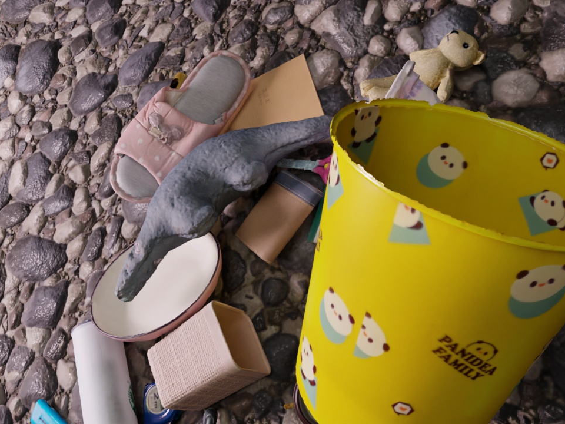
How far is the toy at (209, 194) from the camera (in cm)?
71.8
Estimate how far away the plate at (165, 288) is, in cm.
72.3
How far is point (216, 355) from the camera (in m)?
0.61
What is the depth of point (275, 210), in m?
0.69
